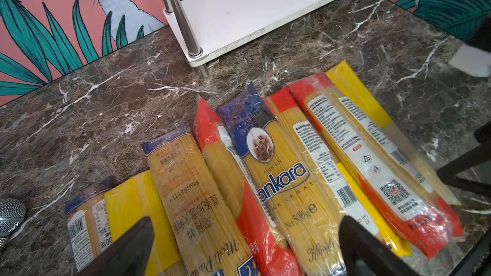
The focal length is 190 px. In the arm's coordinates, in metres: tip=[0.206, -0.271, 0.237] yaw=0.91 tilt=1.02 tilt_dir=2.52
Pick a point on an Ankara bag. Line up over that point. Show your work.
Ankara bag: at (283, 189)
Spot straight below the gripper: (251, 236)
Error right in the picture ≈ 0.045 m
Error up in the picture ≈ 0.050 m
Picture right, in the arm's axes = (cos(yaw), sin(yaw)) = (cos(0.91), sin(0.91)) = (0.614, 0.790)
Picture up, in the arm's axes = (-sin(yaw), cos(yaw)) = (-0.790, 0.614)
Move = error right * picture right + error up * picture up = 0.045 * (0.614, 0.790) + 0.050 * (-0.790, 0.614) = (-0.012, 0.066) m
New position = tip + move = (0.206, -0.271) + (-0.012, 0.066) = (0.194, -0.205) m
Distance to move = sqrt((-0.012)^2 + 0.066^2) = 0.067 m
Lined up to begin with (within 0.02 m)? 0.067 >= 0.02, so no
